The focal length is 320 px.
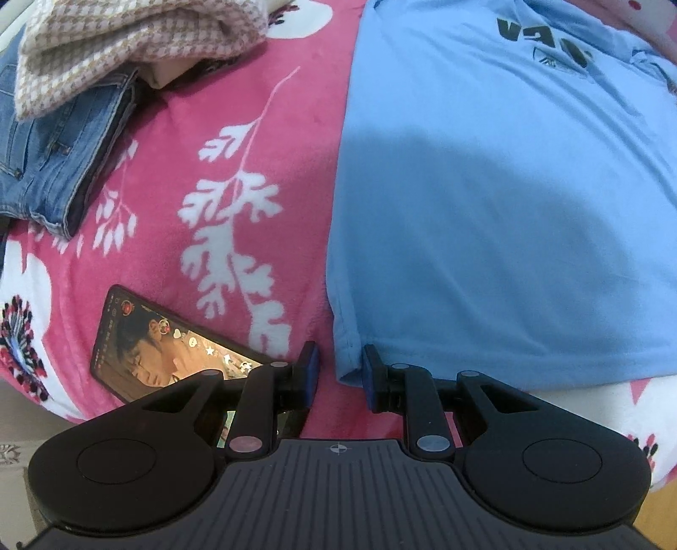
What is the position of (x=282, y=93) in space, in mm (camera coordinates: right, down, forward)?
(-36, -122, 177)

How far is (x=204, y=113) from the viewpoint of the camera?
0.181 metres

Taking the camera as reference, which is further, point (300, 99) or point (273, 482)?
point (300, 99)

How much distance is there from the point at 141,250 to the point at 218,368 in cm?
8.9

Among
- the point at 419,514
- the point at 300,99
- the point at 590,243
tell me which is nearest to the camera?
the point at 419,514

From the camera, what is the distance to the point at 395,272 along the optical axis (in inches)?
5.49

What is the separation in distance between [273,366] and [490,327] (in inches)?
3.52

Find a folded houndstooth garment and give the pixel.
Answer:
[127, 47]

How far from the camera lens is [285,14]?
0.684ft

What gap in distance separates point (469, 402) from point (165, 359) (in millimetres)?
142

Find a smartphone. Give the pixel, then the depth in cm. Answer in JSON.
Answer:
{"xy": [169, 351], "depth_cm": 14.2}

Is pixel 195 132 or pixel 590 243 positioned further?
pixel 195 132

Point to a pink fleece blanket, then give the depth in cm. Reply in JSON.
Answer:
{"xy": [237, 140], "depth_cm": 17.1}

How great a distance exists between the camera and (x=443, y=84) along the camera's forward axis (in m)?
0.165

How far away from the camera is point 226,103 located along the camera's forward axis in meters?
0.181

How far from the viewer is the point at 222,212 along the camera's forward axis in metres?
0.160

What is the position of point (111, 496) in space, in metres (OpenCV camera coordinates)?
(-0.043, 0.041, 0.036)

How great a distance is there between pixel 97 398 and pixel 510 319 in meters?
0.239

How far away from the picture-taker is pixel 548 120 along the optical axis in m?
0.152

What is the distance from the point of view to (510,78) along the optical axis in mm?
163
